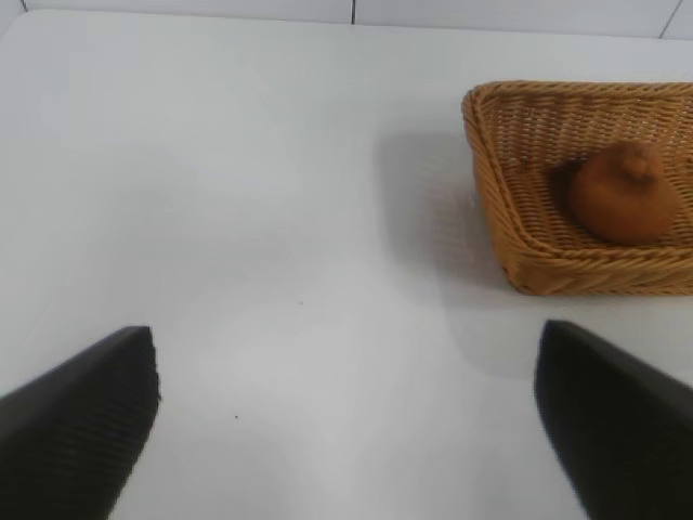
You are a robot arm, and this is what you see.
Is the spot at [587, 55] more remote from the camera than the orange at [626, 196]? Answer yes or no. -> Yes.
